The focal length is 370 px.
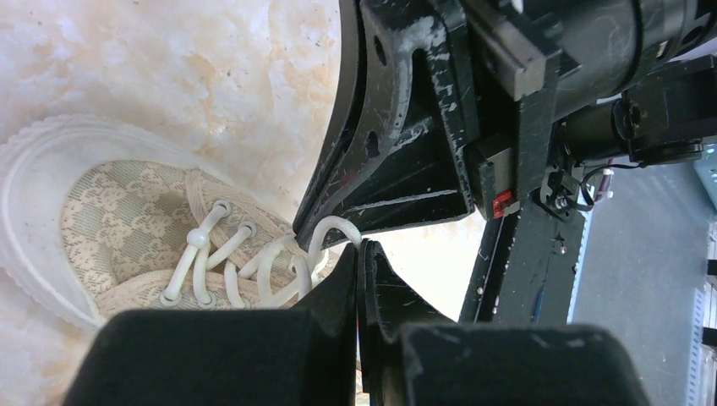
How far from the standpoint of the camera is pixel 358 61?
11.3cm

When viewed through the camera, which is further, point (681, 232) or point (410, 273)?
point (681, 232)

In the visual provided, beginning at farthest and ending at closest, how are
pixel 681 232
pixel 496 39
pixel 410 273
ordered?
pixel 681 232
pixel 410 273
pixel 496 39

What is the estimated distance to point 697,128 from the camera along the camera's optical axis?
11.85 inches

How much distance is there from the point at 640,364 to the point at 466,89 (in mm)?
589

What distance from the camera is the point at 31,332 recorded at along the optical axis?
176 mm

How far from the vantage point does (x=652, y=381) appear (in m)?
0.509

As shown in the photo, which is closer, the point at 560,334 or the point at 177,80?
the point at 560,334

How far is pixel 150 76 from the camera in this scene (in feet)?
0.696

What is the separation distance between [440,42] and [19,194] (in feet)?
0.541

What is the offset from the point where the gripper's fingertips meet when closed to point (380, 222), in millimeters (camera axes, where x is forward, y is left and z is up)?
(19, -7, 10)

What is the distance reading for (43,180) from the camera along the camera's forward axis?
14.3 centimetres

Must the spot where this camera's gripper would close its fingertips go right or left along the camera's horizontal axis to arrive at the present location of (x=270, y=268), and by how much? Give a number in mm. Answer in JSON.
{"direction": "left", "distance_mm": 45}

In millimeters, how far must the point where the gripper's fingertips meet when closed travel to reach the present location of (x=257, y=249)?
65

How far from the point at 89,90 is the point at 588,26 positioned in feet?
0.762

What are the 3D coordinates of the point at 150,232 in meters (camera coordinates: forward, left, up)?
(0.176, 0.104, -0.014)

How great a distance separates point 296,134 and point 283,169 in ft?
0.089

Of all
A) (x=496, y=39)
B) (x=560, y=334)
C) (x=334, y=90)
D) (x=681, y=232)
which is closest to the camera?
(x=560, y=334)

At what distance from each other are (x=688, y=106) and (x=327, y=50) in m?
0.305

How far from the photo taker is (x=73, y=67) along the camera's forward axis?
19.3 cm

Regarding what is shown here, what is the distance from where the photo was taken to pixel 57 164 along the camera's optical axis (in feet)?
0.478

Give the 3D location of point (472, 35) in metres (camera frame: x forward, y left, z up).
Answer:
(0.084, -0.025, 0.039)

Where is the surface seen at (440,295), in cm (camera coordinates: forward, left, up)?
(32.1, -6.6, -8.1)

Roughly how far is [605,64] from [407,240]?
0.706ft

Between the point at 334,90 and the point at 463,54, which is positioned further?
the point at 334,90

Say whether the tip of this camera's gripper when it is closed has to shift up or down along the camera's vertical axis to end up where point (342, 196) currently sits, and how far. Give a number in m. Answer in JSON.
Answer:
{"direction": "up", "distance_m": 0.022}

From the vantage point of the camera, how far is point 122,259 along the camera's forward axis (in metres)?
0.168
